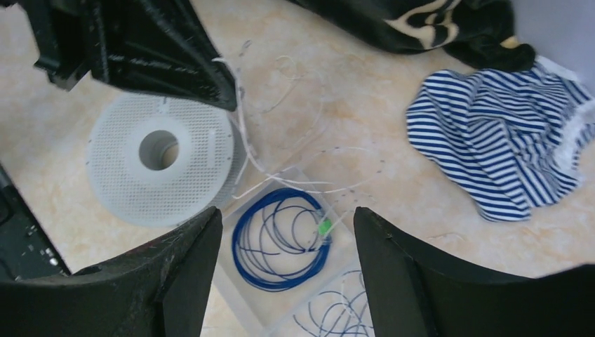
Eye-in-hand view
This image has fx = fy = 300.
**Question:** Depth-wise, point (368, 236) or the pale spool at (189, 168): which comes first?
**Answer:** point (368, 236)

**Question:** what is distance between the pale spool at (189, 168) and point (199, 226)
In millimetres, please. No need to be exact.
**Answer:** 291

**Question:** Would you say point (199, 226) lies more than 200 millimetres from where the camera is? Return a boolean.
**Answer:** False

